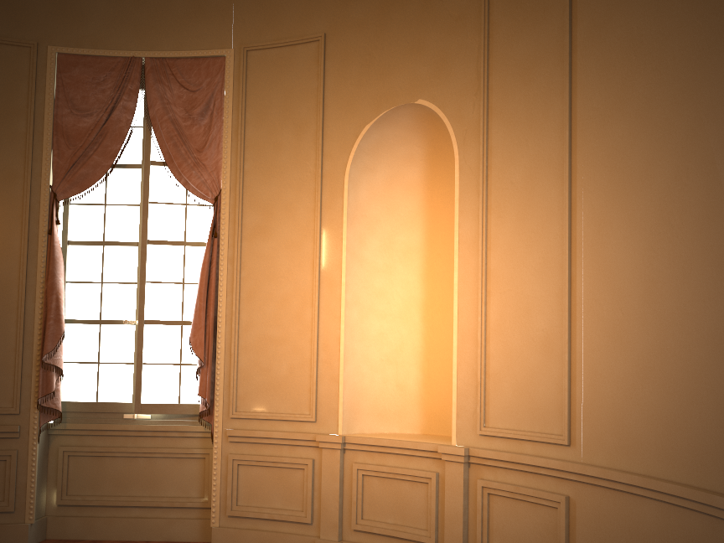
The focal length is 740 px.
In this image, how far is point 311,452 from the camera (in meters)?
5.20

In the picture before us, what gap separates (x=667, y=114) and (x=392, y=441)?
2607 mm

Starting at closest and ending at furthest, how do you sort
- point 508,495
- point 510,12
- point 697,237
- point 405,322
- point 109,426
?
point 697,237, point 508,495, point 510,12, point 405,322, point 109,426

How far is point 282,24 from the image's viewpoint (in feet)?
18.8

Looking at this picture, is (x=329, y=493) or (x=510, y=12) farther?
(x=329, y=493)

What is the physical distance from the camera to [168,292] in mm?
5836

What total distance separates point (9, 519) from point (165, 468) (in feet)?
3.72

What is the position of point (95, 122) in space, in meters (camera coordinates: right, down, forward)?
(-2.02, -1.12, 5.82)

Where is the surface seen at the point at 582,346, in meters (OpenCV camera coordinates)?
(1.14, 0.39, 3.77)

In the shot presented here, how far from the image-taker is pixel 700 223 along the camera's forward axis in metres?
3.05

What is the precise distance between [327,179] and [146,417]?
91.0 inches

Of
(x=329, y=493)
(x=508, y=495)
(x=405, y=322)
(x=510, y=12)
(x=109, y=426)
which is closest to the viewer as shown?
(x=508, y=495)

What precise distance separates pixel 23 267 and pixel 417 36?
131 inches

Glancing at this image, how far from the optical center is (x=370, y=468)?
4.90 m

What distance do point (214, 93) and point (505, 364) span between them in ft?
10.3

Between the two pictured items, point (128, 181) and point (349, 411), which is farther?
point (128, 181)

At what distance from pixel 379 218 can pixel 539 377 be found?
6.30 feet

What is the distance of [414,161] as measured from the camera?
17.9ft

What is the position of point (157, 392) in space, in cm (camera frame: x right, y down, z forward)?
(-157, 93, 573)

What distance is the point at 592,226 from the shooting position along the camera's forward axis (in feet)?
12.4

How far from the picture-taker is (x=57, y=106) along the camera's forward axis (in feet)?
19.3

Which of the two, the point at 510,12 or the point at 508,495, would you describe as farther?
the point at 510,12

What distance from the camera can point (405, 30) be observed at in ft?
17.0
